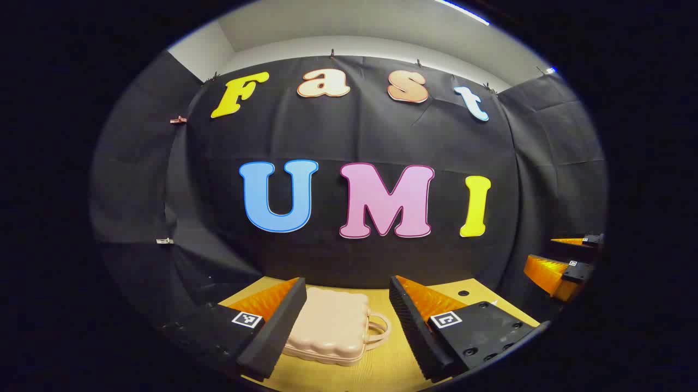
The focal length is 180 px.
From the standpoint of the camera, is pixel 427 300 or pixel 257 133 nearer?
pixel 427 300

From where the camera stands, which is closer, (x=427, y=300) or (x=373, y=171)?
(x=427, y=300)

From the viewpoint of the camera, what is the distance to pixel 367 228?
65.9cm

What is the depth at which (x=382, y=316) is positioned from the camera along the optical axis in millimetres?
376

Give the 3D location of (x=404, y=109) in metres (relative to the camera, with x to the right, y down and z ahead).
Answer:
(0.257, -0.467, 0.671)

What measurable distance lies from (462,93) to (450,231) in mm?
911

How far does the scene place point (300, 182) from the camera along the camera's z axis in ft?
2.147

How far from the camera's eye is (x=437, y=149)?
664 mm

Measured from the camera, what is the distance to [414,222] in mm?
658

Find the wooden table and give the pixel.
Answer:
(381, 365)

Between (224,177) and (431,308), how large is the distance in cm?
86.2

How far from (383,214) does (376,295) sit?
1.316ft

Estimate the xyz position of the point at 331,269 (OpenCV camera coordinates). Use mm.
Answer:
(-69, 338, 676)

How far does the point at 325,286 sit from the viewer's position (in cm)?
68.3

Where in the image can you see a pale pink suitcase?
[332,325]

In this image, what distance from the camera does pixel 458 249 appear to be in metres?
0.659

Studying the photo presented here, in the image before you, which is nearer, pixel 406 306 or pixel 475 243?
pixel 406 306

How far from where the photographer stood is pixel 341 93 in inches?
26.18

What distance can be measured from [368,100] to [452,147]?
453 mm
